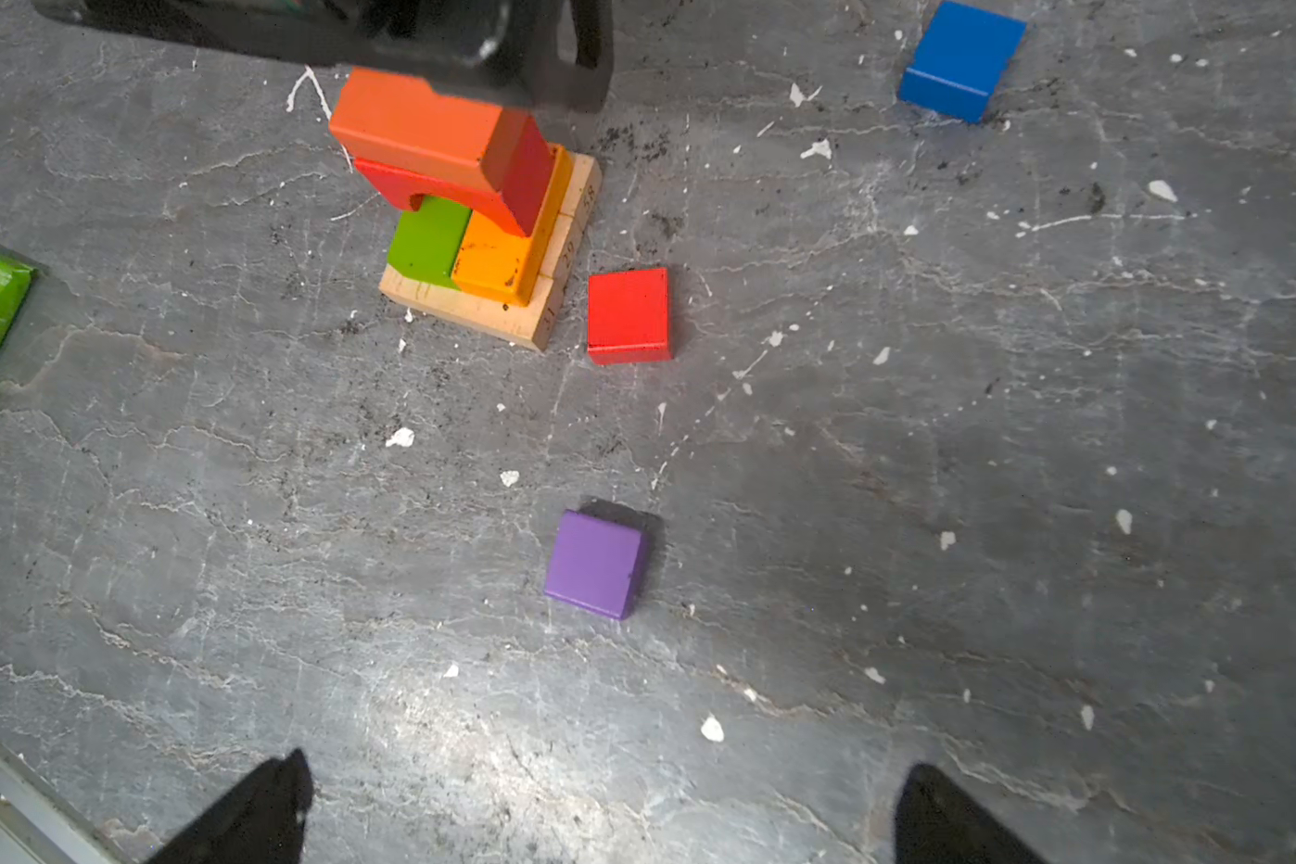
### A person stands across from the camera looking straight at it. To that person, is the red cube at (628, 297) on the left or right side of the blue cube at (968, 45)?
Right

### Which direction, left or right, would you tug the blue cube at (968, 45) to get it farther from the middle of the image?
Right

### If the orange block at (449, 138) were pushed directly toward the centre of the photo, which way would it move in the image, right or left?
Right

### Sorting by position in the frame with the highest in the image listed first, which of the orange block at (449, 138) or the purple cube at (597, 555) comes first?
The orange block

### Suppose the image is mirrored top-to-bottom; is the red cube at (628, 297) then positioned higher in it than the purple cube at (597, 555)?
No

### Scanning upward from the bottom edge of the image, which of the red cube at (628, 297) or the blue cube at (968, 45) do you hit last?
The blue cube

